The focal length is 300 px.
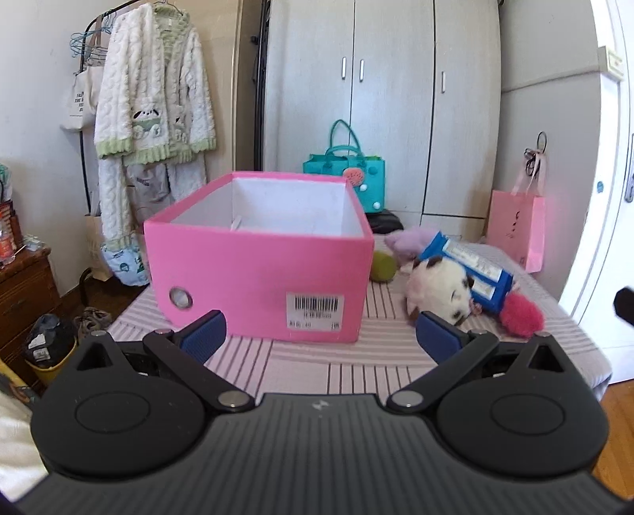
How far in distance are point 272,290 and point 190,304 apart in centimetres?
8.2

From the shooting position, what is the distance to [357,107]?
109.2cm

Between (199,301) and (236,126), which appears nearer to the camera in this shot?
(199,301)

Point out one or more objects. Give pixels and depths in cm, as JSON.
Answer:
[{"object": "pink box", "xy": [259, 273], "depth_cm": 23.8}]

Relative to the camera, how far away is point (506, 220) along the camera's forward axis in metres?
0.953

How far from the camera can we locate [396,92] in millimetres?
1062

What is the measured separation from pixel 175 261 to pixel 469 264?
339 mm

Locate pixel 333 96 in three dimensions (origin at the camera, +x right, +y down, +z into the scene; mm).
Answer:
(56, -590, 1078)

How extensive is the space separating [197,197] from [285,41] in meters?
0.998

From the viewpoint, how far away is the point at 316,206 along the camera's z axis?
502mm

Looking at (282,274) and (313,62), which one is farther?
(313,62)

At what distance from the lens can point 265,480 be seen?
3.5cm

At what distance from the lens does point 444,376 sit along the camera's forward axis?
66 millimetres

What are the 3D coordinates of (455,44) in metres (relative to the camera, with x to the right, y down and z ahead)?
(0.590, -0.862, 0.957)

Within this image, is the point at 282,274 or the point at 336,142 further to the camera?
the point at 336,142

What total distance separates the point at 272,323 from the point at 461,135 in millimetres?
1206

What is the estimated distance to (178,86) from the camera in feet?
3.120

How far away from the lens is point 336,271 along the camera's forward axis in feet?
0.780
